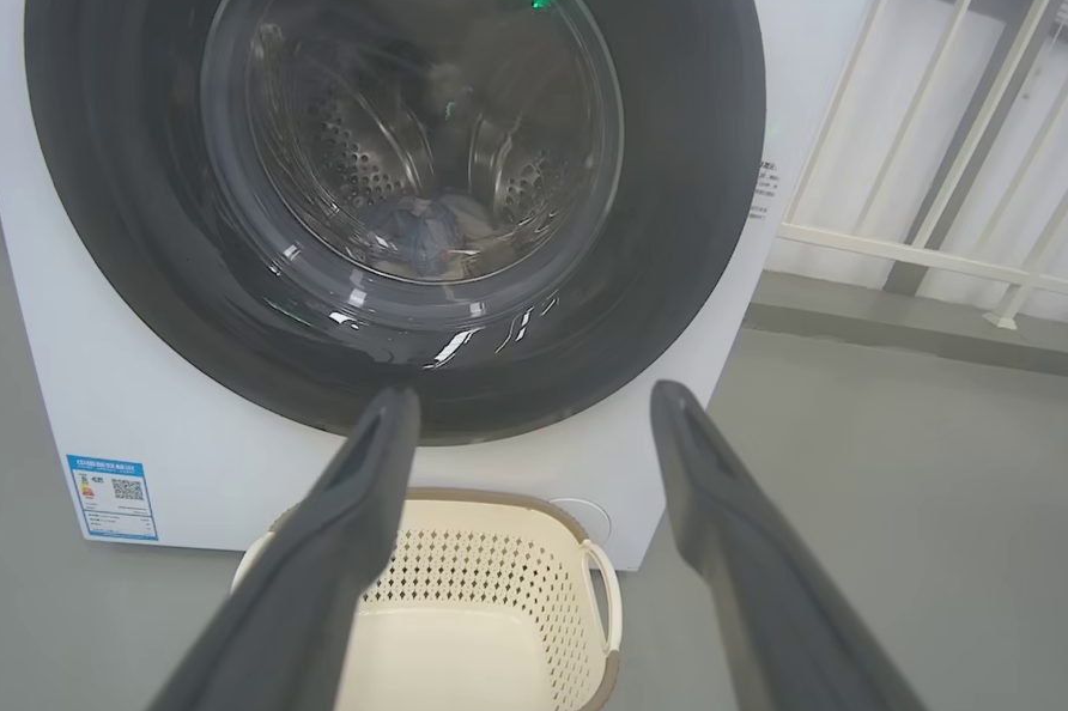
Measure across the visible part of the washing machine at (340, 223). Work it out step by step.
Actual span ≈ 55.0 cm
Opposite edges: (1, 223), (777, 223)
Span in pixels = 777 - 1 = 776 px
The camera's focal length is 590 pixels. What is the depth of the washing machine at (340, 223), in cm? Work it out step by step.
Distance from the camera = focal length · actual span / span in pixels = 590 · 55.0 / 776 = 41.8 cm
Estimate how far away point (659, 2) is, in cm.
34.6
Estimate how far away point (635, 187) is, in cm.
40.8
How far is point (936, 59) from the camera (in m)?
1.212
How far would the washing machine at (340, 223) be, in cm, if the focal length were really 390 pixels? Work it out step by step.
Distance from the camera = focal length · actual span / span in pixels = 390 · 55.0 / 776 = 27.6 cm
